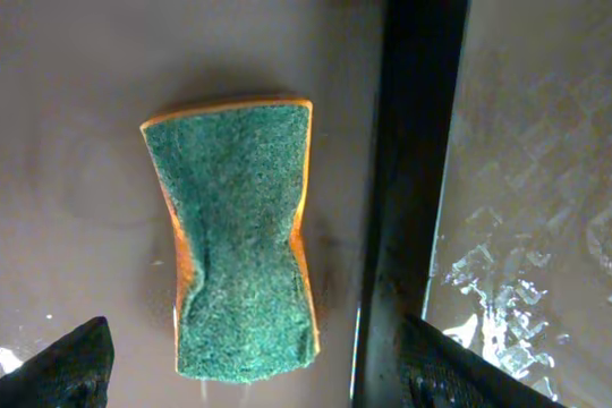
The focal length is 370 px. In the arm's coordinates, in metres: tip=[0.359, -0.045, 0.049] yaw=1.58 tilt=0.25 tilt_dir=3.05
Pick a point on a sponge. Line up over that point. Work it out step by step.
Sponge: pixel (237, 266)
Where the gripper would land: (251, 289)
Error right in the picture ~ -0.004 m
Error up in the picture ~ 0.008 m
Picture right, in the arm's axes = (cos(yaw), sin(yaw)) = (cos(1.58), sin(1.58)) = (-0.009, 1.000)
Picture up, in the arm's axes = (-sin(yaw), cos(yaw)) = (-1.000, -0.009)
Move = error right * picture right + error up * picture up = -0.004 * (-0.009, 1.000) + 0.008 * (-1.000, -0.009) = (-0.008, -0.004) m
Goal = tip + move = (0.359, -0.045) + (-0.008, -0.004) = (0.351, -0.049) m
Distance to move = sqrt((-0.008)**2 + (-0.004)**2) = 0.009 m
Lined up before moving (within 0.02 m)? 0.009 < 0.02, so yes
